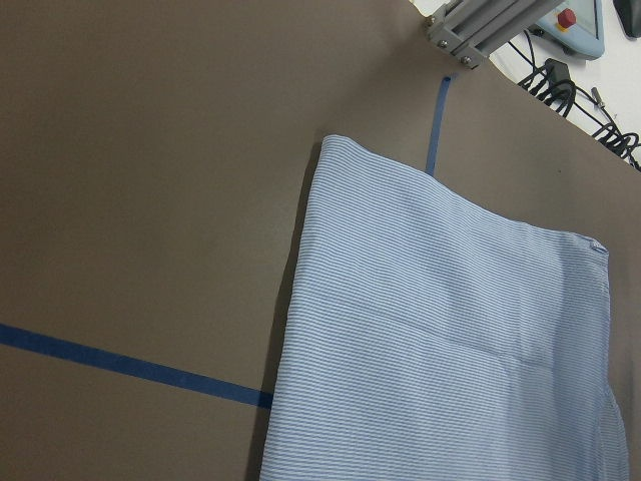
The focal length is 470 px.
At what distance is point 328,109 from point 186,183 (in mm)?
144

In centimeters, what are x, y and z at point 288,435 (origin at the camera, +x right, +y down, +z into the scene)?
(-2.1, 12.5, 30.4)

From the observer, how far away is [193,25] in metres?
0.35

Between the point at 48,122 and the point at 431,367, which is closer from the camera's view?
the point at 48,122

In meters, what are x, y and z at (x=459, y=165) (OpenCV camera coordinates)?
(0.137, -0.077, 0.461)

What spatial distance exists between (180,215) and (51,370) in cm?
11.9

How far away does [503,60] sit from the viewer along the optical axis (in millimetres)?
695

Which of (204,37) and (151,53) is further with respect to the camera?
(204,37)

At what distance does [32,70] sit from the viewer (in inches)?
11.39

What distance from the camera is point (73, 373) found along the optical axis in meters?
0.26

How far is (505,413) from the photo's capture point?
0.41 m

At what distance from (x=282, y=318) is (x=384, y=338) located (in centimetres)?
8.2

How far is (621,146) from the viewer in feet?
2.37

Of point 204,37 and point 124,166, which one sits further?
point 204,37

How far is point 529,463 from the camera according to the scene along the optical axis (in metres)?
0.40

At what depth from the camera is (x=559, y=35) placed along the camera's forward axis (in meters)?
0.77

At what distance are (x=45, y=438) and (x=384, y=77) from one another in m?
0.38

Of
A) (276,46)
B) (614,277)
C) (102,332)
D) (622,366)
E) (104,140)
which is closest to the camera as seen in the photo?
(102,332)

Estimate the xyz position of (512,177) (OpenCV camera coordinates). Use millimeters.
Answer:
(204, -70, 496)

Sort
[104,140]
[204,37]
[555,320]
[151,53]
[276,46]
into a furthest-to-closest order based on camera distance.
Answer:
[555,320] → [276,46] → [204,37] → [151,53] → [104,140]

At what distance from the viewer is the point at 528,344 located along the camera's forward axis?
43.8 centimetres

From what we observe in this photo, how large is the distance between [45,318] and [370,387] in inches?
8.64

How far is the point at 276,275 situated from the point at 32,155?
6.74 inches
